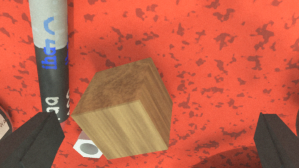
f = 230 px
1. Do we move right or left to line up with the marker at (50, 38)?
left
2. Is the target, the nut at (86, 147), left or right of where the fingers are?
left
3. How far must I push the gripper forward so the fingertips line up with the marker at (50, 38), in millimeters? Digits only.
9
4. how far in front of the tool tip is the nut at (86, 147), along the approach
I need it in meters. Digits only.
0.018
